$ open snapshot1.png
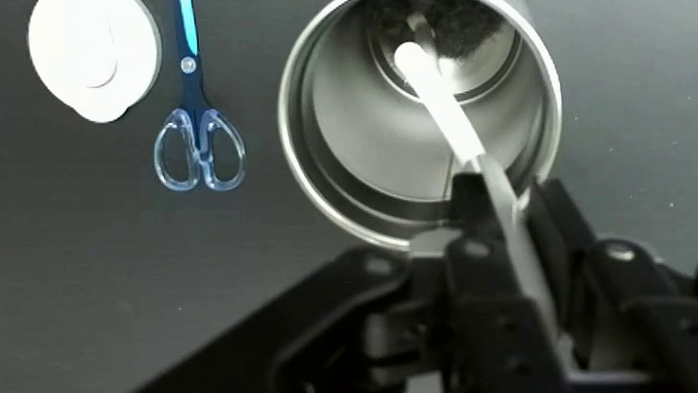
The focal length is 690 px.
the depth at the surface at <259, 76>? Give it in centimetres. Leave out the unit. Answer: 44.7
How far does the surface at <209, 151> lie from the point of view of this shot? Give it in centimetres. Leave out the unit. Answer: 47.0
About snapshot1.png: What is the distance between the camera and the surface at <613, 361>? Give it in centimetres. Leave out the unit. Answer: 11.5
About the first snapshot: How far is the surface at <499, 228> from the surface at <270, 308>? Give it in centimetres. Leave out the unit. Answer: 5.2
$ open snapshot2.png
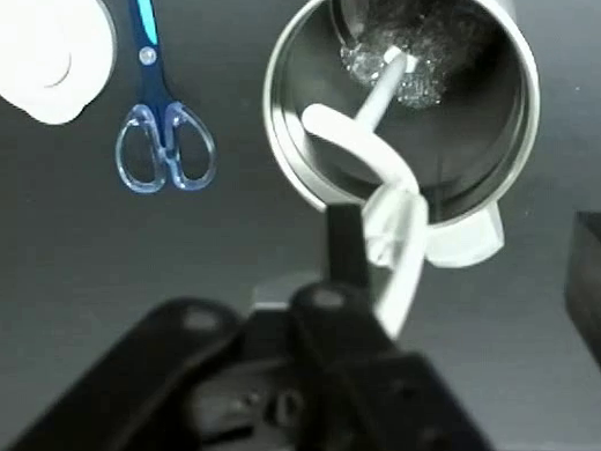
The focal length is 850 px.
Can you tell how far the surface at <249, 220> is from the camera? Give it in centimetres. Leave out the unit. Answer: 53.3
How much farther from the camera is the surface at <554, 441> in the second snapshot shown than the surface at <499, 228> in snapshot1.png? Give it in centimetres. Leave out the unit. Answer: 42.8
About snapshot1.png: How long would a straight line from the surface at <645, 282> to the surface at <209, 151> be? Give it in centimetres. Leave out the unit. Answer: 38.4
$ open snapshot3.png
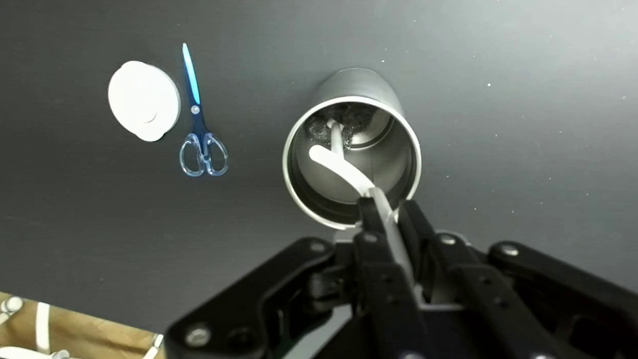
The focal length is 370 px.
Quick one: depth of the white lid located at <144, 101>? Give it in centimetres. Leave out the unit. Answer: 45.2
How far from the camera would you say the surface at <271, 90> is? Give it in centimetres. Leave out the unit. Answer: 44.5
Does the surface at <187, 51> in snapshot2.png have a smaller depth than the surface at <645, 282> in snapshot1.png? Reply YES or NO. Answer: NO
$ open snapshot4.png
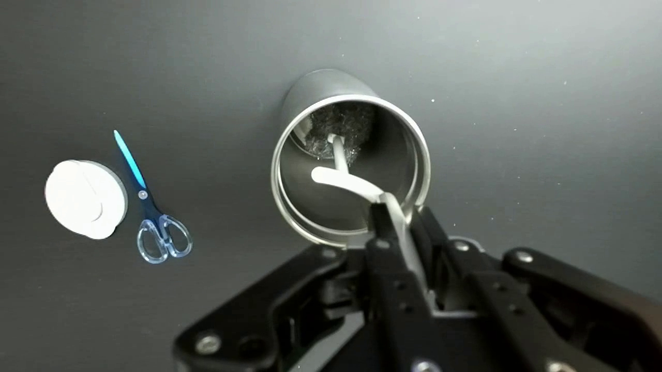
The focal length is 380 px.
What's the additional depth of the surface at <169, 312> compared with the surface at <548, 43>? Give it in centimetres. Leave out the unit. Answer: 8.6
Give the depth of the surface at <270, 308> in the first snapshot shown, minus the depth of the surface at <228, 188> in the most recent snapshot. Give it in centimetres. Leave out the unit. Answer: -32.9
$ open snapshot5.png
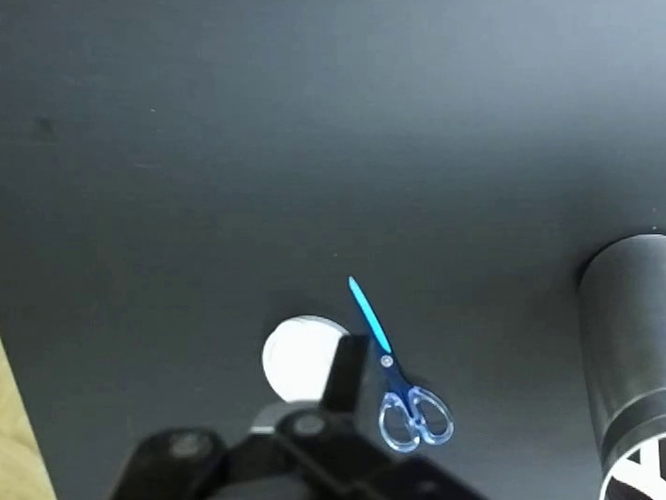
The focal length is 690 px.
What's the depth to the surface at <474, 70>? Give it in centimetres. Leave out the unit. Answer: 46.2
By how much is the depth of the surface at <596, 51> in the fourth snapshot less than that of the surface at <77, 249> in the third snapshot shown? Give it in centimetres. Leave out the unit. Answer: 15.0
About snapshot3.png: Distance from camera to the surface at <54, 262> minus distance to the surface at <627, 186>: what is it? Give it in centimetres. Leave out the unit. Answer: 12.7
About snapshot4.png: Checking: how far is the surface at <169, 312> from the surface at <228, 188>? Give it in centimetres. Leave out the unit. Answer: 18.8
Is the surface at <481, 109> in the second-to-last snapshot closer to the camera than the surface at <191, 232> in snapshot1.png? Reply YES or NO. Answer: YES
